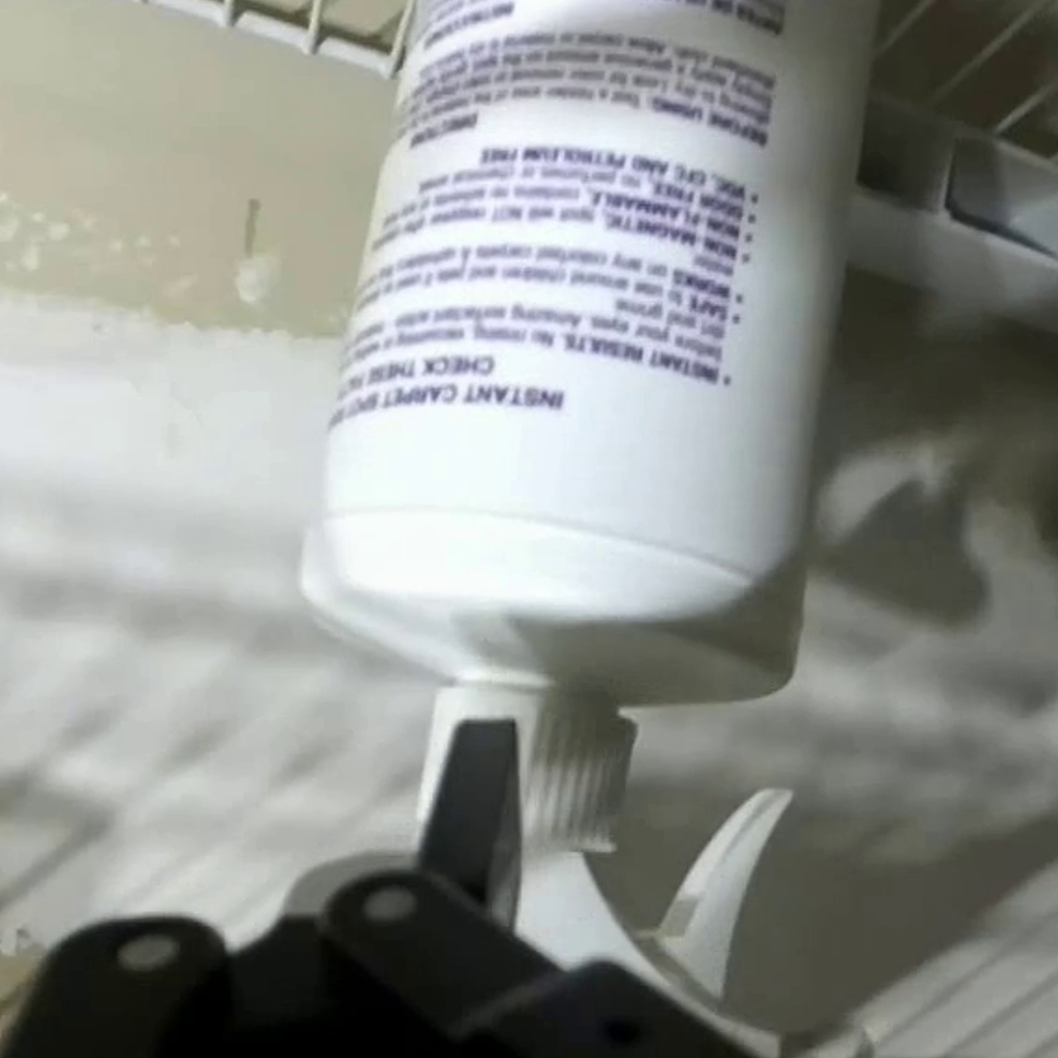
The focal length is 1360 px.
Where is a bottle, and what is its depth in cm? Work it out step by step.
Position in the image: (589, 290)
Opposite edges: (346, 333), (819, 395)
Size in the image = √((819 − 346)² + (395 − 333)²) = 477 px
True size ≈ 7.2 cm
Distance = focal length × true size ÷ size in the image = 1360 × 7.2 ÷ 477 = 20.5 cm
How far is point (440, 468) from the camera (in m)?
0.186
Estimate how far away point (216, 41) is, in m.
0.443
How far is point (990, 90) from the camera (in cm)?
41.2
